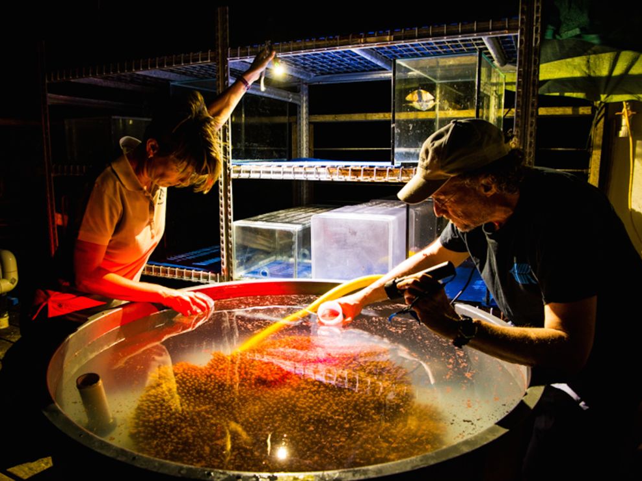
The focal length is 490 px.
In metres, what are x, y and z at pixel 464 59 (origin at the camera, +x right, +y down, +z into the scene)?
(0.68, -0.86, 2.36)

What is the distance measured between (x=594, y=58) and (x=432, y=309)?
2139 mm

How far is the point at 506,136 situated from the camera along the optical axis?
1855mm

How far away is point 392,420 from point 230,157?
181cm

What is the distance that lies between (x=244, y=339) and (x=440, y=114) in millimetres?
1439

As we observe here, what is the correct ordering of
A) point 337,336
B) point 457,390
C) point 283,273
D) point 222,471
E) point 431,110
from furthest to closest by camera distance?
point 283,273, point 431,110, point 337,336, point 457,390, point 222,471

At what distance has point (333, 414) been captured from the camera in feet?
4.64

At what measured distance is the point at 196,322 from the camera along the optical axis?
2122 mm

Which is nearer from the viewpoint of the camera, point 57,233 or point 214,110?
point 214,110

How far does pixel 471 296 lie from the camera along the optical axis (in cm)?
258

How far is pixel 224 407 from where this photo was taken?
1.46 metres

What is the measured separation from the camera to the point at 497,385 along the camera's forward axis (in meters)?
1.61

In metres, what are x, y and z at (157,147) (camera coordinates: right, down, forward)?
(-0.63, -0.36, 1.88)

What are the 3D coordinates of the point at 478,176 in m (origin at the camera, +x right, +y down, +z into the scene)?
(0.46, -0.19, 1.44)

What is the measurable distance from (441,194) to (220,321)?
114 centimetres

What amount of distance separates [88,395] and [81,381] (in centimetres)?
5

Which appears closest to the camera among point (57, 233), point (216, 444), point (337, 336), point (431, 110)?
point (216, 444)

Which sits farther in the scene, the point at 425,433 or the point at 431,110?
the point at 431,110

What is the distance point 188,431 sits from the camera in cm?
132

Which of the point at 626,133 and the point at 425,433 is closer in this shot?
the point at 425,433

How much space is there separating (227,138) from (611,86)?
83.4 inches

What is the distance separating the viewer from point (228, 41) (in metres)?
2.62

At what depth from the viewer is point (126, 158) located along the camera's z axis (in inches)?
75.9
